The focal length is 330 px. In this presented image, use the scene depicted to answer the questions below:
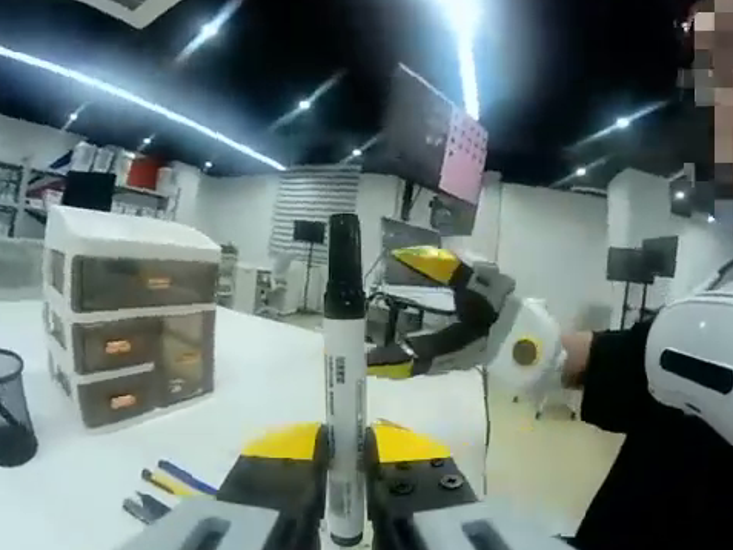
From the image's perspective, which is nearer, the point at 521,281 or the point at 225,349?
the point at 225,349

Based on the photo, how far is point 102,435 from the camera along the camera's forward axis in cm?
24.3

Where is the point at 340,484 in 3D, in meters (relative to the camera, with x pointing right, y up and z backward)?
(-0.008, -0.075, -0.098)

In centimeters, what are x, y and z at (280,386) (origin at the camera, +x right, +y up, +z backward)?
(-14.8, -19.5, -52.8)

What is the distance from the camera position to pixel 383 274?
3.251 ft

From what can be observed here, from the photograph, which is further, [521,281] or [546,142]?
[521,281]

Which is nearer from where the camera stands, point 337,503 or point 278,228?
point 337,503

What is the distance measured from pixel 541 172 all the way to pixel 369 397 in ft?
16.063

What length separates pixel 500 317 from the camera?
0.846 ft

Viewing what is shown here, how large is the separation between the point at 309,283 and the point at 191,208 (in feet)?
9.316

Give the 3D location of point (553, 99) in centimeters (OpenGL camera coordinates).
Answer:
(194.5, 176.9, -254.6)

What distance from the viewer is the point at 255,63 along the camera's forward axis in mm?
2582

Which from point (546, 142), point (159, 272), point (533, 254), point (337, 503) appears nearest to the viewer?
point (337, 503)

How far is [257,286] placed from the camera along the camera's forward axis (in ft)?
13.404

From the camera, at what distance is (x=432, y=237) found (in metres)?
1.217

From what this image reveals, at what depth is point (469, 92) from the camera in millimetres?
2423

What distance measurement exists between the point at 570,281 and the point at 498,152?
2.162 meters

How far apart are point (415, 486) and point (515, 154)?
4.689 meters

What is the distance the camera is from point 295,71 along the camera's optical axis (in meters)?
2.758

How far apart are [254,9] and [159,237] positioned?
8.558ft

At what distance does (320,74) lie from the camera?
2.821 meters

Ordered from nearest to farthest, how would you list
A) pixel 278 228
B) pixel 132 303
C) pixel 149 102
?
1. pixel 132 303
2. pixel 149 102
3. pixel 278 228

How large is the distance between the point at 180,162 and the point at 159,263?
6.108 m
